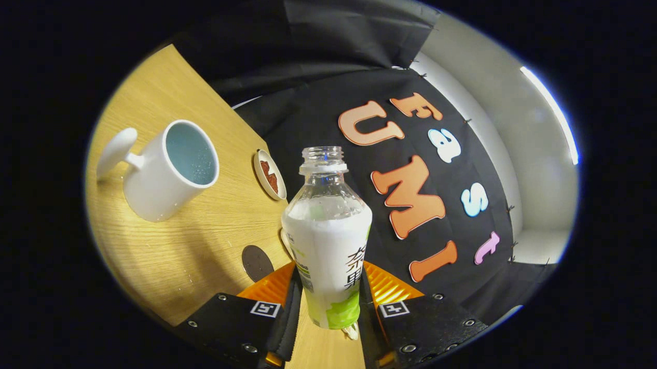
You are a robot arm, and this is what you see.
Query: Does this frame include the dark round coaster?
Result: yes
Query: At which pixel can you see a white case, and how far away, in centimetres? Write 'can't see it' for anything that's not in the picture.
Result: can't see it
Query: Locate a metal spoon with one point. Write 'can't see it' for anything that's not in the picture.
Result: can't see it
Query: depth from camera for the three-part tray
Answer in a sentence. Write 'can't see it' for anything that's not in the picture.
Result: can't see it
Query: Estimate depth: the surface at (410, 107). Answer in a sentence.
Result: The distance from the camera to the surface at (410, 107) comes out to 84.9 cm.
